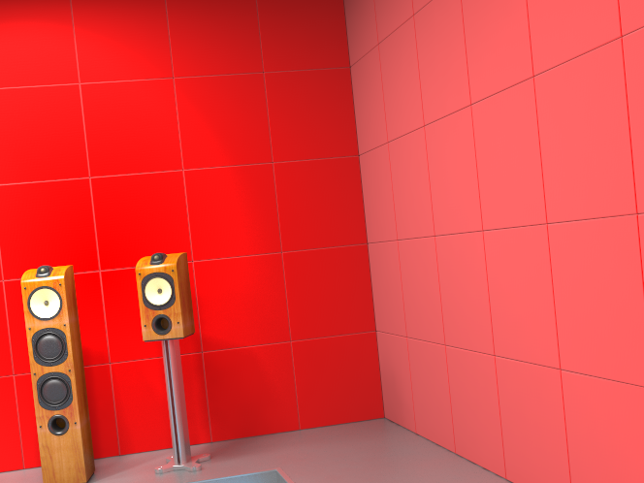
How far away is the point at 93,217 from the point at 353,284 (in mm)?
1485

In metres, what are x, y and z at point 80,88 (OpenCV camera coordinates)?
(-1.28, -0.81, 4.54)

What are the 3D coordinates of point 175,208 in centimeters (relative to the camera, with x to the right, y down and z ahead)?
(-80, -18, 464)

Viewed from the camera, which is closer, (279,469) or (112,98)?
(279,469)

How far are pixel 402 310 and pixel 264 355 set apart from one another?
2.72 ft

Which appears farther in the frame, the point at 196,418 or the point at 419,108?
the point at 196,418

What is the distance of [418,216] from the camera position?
4118 mm

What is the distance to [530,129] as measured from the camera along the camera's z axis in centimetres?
304

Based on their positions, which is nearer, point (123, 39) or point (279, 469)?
point (279, 469)

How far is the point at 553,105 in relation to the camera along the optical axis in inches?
113

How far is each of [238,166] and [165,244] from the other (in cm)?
59

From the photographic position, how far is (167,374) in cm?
410

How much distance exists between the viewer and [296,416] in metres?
4.77

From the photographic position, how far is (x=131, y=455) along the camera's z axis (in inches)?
177

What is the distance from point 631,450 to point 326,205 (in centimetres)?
256

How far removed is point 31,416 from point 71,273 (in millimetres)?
873

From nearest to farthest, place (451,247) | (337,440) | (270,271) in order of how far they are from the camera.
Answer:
(451,247) < (337,440) < (270,271)

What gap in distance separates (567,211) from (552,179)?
136 mm

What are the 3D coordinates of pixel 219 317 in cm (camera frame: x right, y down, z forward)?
(-56, 42, 468)

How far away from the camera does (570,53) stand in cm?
276

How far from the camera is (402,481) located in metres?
3.56

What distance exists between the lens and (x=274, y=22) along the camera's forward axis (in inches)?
190

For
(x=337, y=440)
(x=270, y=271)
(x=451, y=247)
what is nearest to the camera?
(x=451, y=247)
